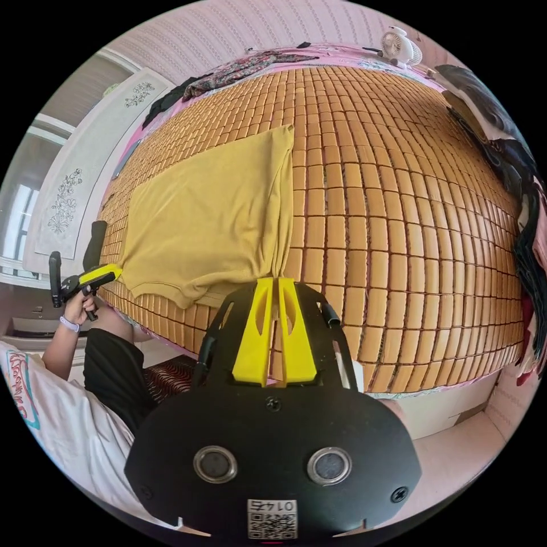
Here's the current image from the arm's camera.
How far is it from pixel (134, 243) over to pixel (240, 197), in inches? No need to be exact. It's about 10 inches.
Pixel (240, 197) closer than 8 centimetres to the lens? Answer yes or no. No.
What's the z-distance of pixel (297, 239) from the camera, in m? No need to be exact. It's 0.17 metres away.
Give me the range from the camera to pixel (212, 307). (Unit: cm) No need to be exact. Maybe 19 centimetres.
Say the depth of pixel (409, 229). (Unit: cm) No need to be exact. That's 13 centimetres.
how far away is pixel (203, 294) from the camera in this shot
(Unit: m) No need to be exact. Pixel (203, 294) sits about 0.19 metres away.
